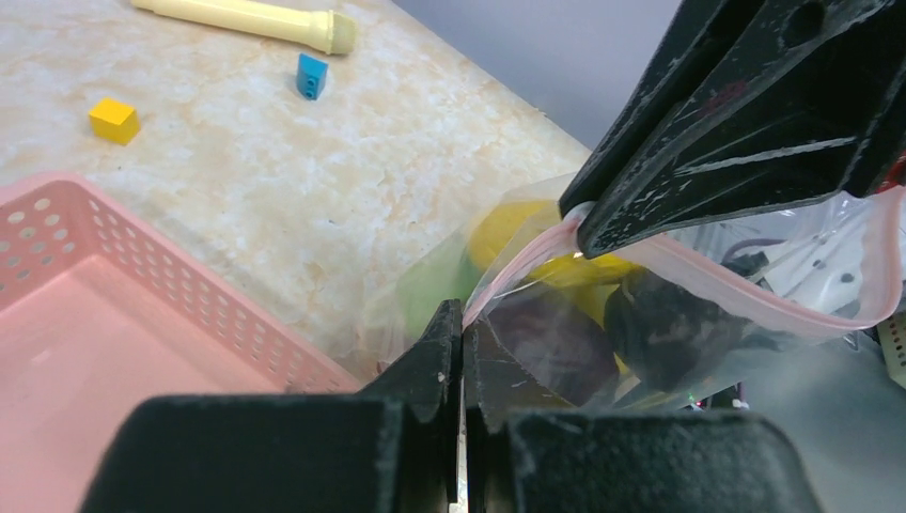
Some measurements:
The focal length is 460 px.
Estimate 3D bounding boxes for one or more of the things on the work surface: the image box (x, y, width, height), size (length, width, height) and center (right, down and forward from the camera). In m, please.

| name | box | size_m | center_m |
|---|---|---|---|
| yellow cube | [89, 98, 51, 47] | [0.029, 0.024, 0.026] | [-0.291, -0.114, 0.401] |

